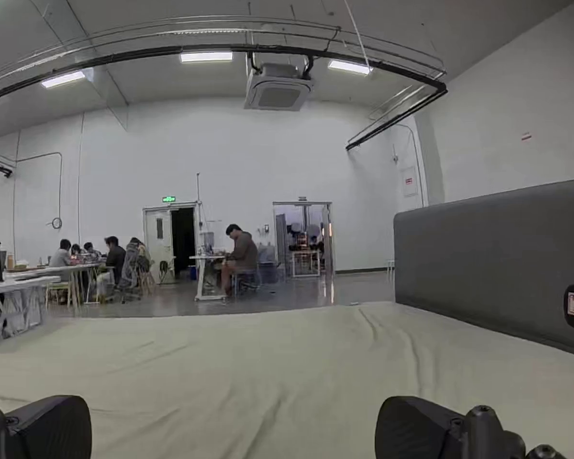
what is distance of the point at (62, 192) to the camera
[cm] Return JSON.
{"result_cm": 583.3}
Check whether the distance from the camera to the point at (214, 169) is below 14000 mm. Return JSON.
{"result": true}
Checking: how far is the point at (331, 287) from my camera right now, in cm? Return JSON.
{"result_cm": 561.2}
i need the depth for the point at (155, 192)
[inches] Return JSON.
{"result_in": 260.3}
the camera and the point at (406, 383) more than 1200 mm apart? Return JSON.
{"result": false}
